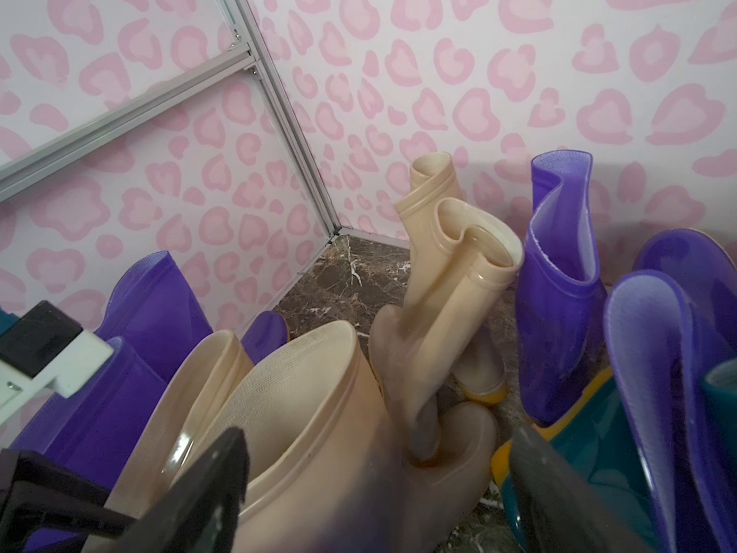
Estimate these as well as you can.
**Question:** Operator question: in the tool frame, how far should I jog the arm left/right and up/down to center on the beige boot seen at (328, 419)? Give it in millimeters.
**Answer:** left by 30 / down by 99

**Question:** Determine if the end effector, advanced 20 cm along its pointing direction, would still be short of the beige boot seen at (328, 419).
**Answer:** no

